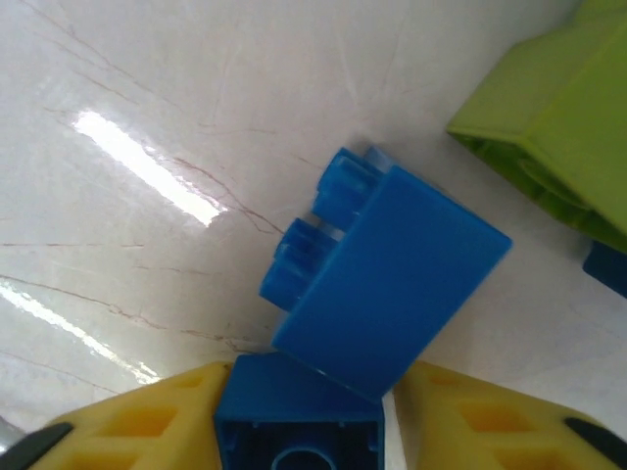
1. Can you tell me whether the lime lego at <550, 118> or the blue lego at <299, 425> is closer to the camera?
Should be the lime lego.
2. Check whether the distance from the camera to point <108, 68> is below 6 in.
Yes.
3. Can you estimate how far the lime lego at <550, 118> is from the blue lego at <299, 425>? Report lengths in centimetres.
Estimated: 6.5 cm.
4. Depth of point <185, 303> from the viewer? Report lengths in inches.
Point <185, 303> sits about 3.6 in away.
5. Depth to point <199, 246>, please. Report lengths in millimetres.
I'd estimate 86 mm.
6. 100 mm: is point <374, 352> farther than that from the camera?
No.
